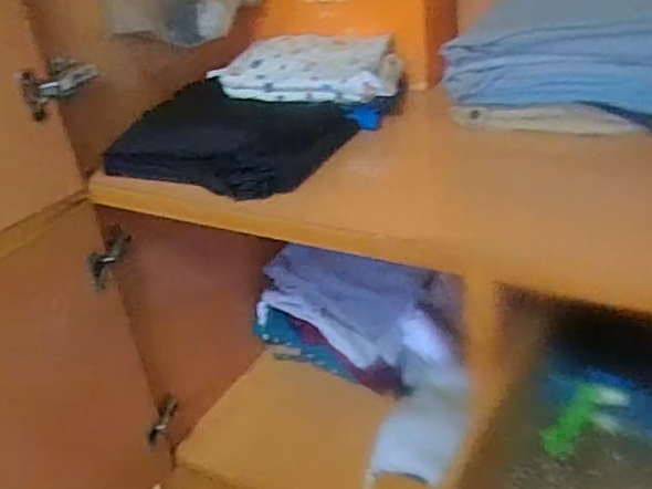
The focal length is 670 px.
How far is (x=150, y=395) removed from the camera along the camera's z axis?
108.3 cm

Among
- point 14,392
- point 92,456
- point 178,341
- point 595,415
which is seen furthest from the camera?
point 178,341

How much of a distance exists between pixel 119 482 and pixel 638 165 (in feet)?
2.91

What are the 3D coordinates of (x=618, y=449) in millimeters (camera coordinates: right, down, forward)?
(304, 213, 701)

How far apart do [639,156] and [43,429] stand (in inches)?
35.41

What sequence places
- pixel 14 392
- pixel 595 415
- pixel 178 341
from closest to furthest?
pixel 595 415
pixel 14 392
pixel 178 341

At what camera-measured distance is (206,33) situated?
966 millimetres

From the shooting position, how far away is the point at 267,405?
1227 millimetres

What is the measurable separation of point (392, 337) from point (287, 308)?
0.629ft

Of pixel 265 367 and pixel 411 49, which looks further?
pixel 265 367

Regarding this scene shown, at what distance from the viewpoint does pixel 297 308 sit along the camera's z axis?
3.872 feet

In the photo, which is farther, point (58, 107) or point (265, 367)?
point (265, 367)

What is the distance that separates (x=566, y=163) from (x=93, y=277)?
0.67 metres

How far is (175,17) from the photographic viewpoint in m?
0.91

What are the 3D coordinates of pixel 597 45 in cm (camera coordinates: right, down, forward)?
(30.2, -22.1, 75.1)

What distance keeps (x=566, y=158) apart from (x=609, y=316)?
289 millimetres

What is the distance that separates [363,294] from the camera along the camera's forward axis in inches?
46.13

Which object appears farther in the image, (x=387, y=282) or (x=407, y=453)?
(x=387, y=282)

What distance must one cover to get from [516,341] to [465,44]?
36.5 centimetres

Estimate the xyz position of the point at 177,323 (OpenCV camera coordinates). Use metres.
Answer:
(-0.250, 0.133, 1.134)

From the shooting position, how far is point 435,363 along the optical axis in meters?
1.17

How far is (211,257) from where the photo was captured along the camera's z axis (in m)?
1.16

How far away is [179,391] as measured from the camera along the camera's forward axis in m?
1.15
